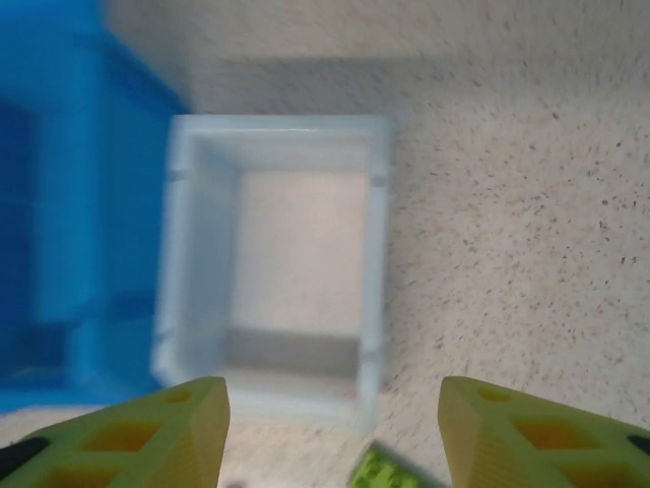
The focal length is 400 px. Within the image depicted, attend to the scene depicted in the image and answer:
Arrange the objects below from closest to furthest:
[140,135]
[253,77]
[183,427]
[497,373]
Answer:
[183,427] < [140,135] < [497,373] < [253,77]

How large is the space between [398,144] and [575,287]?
0.498 feet

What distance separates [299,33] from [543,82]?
18.1 cm

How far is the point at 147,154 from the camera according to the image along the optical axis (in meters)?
0.248

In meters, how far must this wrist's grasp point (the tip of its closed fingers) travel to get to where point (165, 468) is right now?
0.042

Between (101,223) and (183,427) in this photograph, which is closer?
(183,427)

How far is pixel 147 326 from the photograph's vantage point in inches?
9.59

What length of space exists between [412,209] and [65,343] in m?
0.283

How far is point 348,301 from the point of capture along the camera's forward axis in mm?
280

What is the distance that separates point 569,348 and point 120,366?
0.275 m

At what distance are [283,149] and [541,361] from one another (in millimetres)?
215

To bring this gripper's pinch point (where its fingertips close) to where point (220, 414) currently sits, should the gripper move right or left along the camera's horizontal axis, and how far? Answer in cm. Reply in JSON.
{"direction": "left", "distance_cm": 2.5}

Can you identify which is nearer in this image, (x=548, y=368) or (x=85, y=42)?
(x=85, y=42)

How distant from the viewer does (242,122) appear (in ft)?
0.719

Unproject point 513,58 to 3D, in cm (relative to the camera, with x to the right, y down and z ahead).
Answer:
(13.1, -13.3, 27.6)

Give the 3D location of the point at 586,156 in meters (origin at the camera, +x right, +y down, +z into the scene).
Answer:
(0.175, -0.062, 0.264)

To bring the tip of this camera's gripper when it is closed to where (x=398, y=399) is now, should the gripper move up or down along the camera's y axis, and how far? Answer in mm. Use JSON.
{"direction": "down", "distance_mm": 68}

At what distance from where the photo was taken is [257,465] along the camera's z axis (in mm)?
281

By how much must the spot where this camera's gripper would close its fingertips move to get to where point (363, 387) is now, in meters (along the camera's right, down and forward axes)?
(0.017, 0.036, 0.108)

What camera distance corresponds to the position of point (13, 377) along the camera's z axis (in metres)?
0.278

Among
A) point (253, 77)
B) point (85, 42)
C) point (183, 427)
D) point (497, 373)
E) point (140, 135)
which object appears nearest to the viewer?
point (183, 427)

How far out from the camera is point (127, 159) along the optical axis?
8.90 inches

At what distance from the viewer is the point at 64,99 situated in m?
0.304

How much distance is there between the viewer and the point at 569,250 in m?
0.261

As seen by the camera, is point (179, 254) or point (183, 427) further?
point (179, 254)

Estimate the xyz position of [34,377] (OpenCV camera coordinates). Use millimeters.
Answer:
(-204, 90, 275)

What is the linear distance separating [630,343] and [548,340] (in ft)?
0.161
